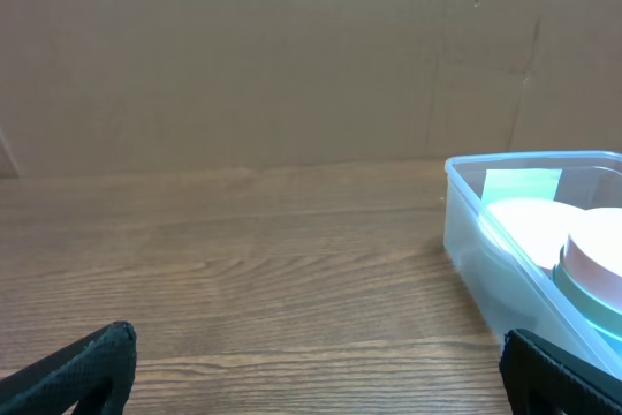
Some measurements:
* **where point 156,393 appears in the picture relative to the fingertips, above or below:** Below
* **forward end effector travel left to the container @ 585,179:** 29.0 cm
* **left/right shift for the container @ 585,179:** Right 27.5 cm
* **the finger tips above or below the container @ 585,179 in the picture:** Below
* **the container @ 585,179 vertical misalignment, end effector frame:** Down 7.0 cm
